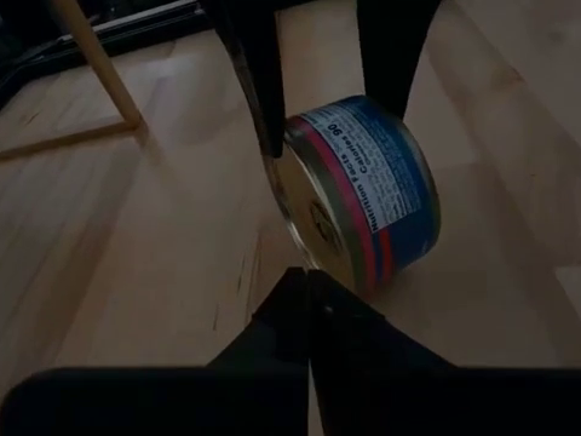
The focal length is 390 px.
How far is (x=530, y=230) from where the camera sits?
195 mm

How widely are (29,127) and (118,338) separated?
351 millimetres

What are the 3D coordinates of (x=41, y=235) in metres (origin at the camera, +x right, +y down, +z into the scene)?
(-0.189, 0.013, 0.289)

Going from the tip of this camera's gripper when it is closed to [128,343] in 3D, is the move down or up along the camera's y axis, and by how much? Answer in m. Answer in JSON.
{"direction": "down", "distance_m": 0.046}

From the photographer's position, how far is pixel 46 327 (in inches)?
8.81

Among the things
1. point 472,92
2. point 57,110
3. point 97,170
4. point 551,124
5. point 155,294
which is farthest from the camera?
point 57,110

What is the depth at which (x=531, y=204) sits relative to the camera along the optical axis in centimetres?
20.5

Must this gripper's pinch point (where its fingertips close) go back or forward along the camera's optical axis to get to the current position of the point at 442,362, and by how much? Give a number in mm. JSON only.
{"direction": "back", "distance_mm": 48}

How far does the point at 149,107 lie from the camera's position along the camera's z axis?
1.303 feet

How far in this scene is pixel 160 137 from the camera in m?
0.347

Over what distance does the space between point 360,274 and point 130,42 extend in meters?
0.524

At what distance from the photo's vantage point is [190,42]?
1.642ft

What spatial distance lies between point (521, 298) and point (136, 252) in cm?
21.6

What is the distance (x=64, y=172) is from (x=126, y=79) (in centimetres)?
17.4

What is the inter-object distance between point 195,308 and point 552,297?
0.552 feet

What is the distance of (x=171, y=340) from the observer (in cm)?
19.8

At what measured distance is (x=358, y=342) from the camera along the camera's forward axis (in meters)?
0.067

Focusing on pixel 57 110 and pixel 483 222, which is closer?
pixel 483 222

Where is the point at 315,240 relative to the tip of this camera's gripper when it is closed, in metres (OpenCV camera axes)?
(0.005, -0.010, 0.062)

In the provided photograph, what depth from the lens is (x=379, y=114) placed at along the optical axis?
15.4cm

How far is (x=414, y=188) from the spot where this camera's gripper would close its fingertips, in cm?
6.0

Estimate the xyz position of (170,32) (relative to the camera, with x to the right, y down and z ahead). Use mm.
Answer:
(-162, -248, 519)

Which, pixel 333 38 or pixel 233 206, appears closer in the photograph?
pixel 233 206

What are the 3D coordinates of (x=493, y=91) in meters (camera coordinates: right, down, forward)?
(0.142, -0.089, 0.279)

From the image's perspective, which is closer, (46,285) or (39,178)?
(46,285)

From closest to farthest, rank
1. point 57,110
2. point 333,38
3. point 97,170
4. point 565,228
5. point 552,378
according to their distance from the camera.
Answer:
point 552,378, point 565,228, point 97,170, point 333,38, point 57,110

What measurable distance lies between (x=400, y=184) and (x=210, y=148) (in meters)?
0.208
